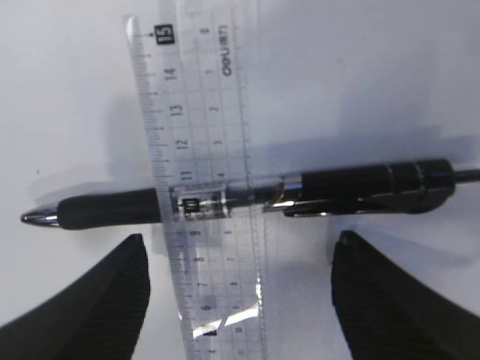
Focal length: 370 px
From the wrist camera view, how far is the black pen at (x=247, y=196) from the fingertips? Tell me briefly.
The black pen at (x=247, y=196) lies roughly 1.7 cm from the fingertips.
